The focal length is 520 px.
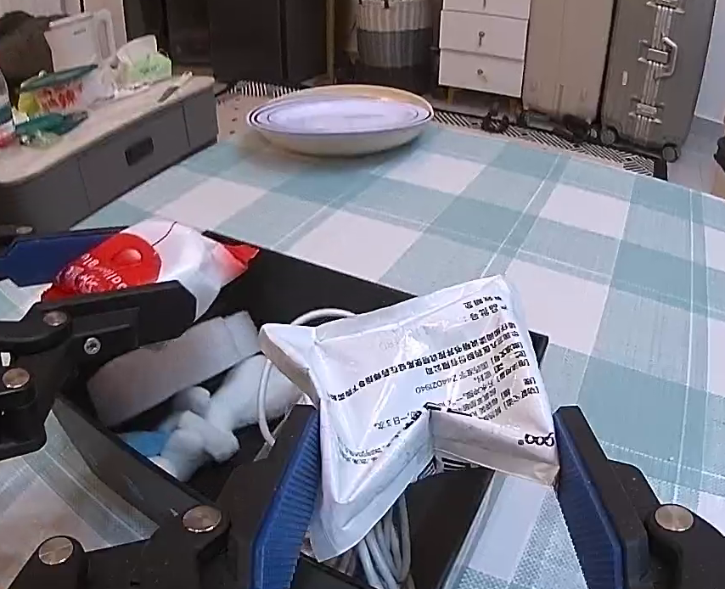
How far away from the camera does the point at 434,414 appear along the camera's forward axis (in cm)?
11.8

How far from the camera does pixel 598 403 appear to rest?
25.4cm

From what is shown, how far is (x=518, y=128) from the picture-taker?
1.84m

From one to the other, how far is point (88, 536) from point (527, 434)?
0.676ft

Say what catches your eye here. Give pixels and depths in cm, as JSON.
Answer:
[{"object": "silvery-white printed plastic pouch", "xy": [421, 375], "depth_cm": 12.6}]

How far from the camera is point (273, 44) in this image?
2.18m

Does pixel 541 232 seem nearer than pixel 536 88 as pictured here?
Yes

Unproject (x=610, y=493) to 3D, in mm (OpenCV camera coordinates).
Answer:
(42, 35, 79)

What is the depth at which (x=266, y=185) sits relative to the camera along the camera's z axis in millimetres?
467

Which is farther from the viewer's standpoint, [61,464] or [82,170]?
[82,170]

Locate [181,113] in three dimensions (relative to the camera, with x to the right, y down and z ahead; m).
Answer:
(-0.418, -0.400, 1.075)

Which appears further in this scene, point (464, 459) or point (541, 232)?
point (541, 232)

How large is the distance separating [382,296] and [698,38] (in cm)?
176.3

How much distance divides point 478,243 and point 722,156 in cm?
102.3

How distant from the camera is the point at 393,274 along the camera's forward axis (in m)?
0.35

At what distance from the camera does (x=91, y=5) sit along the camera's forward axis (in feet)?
8.77

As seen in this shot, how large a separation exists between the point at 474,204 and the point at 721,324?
22.4cm

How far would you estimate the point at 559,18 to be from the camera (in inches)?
61.36
